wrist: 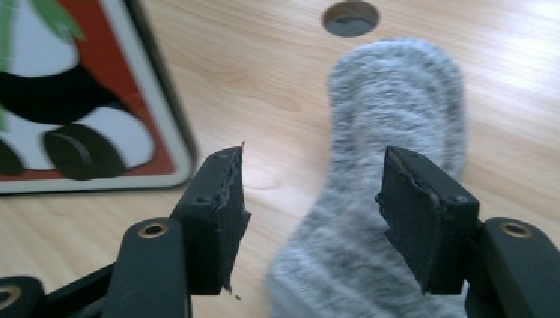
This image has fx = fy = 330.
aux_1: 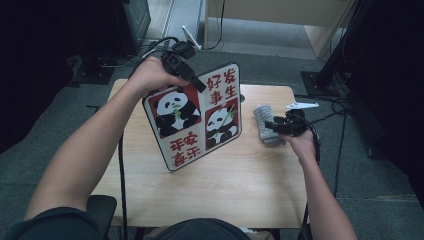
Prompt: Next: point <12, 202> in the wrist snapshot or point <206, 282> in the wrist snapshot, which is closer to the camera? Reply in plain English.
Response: The nearer one is point <206, 282> in the wrist snapshot.

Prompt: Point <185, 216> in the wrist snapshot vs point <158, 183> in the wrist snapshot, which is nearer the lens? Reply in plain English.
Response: Point <185, 216> in the wrist snapshot.

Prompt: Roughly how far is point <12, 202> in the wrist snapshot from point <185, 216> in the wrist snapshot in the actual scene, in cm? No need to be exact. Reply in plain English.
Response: Straight line: 24 cm.

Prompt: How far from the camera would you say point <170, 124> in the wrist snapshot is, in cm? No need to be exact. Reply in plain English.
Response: It's about 18 cm away.

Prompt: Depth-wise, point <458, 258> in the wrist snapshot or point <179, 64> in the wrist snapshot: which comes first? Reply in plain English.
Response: Point <458, 258> in the wrist snapshot is closer to the camera.

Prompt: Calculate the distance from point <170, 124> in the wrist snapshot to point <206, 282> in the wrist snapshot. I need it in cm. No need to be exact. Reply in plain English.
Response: That's roughly 13 cm.

